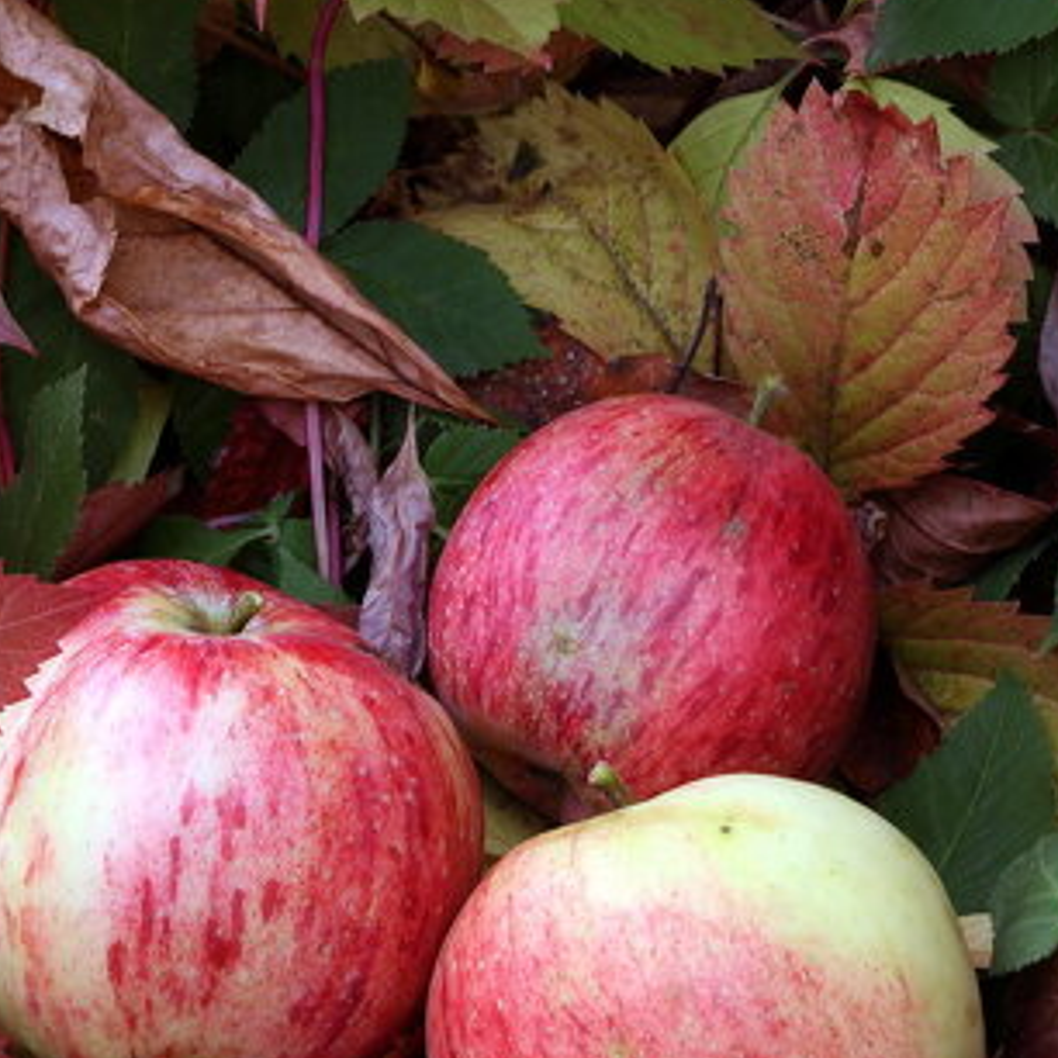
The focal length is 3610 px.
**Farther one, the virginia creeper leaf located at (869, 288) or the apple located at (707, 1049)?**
The virginia creeper leaf is further away.

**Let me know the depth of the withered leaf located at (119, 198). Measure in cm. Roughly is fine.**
Somewhere near 56 cm.

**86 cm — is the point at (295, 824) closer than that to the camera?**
Yep.

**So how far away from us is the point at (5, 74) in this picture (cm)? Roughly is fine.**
Looks like 57 cm.

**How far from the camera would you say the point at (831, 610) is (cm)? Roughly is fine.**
About 51 cm.

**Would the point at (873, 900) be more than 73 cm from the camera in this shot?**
Nope.

